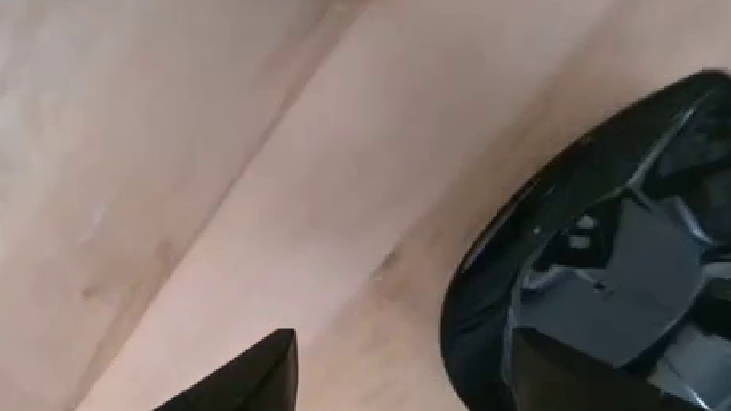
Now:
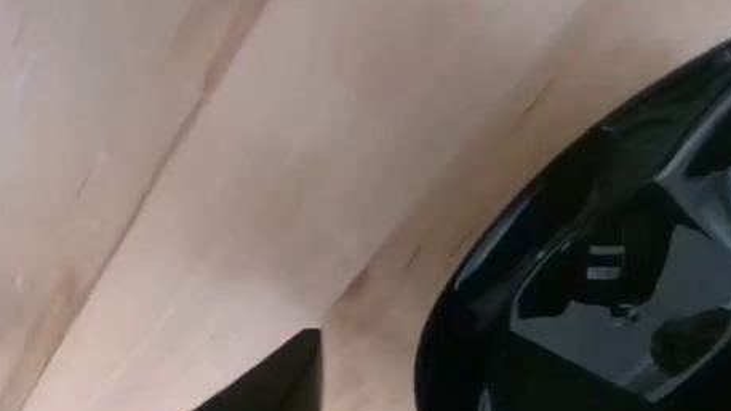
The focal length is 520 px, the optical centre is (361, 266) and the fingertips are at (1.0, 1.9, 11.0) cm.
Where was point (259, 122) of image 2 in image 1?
[325, 130]
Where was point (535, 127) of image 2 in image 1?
[539, 133]
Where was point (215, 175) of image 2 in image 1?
[287, 170]
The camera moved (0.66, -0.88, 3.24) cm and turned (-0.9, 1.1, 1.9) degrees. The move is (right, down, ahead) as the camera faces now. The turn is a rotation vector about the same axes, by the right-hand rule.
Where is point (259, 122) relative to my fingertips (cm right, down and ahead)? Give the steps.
Same point in image 1: (325, 130)
Lens distortion: small
With the camera's turn undone = (325, 130) rotated by (0.9, -1.1, -1.9) degrees = (310, 122)
Disparity in x = 310 − 259 = 51 px
Pixels from centre = 310 − 361 = -51 px
Depth = (focal length × move right − pixels from centre × move ahead) ÷ disparity = (520 × 0.66 − (-51) × 3.24) ÷ 51 = (343.2 − (-165.24)) ÷ 51 = 508.44 ÷ 51 = 10.0 cm
Right of the camera = (x − centre x) × depth ÷ focal length = (259 − 361) × 10.0 ÷ 520 = -2.0 cm
Down from the camera = (y − centre y) × depth ÷ focal length = (122 − 266) × 10.0 ÷ 520 = -2.8 cm
Offset = (right, down, depth) − fingertips = (-2.0, -2.8, 10.0) − (1.0, 1.9, 11.0) = (-3.0, -4.7, -1.0) cm
Between the fingers? no
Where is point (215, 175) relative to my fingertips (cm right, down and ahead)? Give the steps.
Same point in image 1: (287, 170)
Lens distortion: small
With the camera's turn undone = (287, 170) rotated by (0.9, -1.1, -1.9) degrees = (273, 164)
Disparity in x = 273 − 215 = 58 px
Pixels from centre = 273 − 361 = -88 px
Depth = (focal length × move right − pixels from centre × move ahead) ÷ disparity = (520 × 0.66 − (-88) × 3.24) ÷ 58 = (343.2 − (-285.12)) ÷ 58 = 628.32 ÷ 58 = 10.8 cm
Right of the camera = (x − centre x) × depth ÷ focal length = (215 − 361) × 10.8 ÷ 520 = -3.0 cm
Down from the camera = (y − centre y) × depth ÷ focal length = (175 − 266) × 10.8 ÷ 520 = -1.9 cm
Offset = (right, down, depth) − fingertips = (-3.0, -1.9, 10.8) − (1.0, 1.9, 11.0) = (-4.0, -3.8, -0.2) cm
Between the fingers? no
